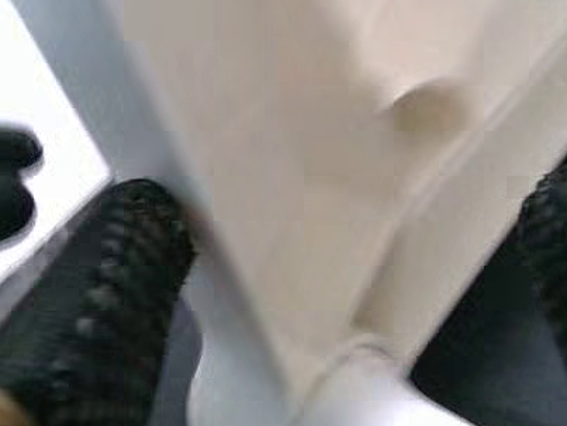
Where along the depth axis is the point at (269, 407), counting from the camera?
11.5cm
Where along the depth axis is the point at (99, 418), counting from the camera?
7.1cm
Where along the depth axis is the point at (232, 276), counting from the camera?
10.0cm
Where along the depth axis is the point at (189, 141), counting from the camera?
8.8cm
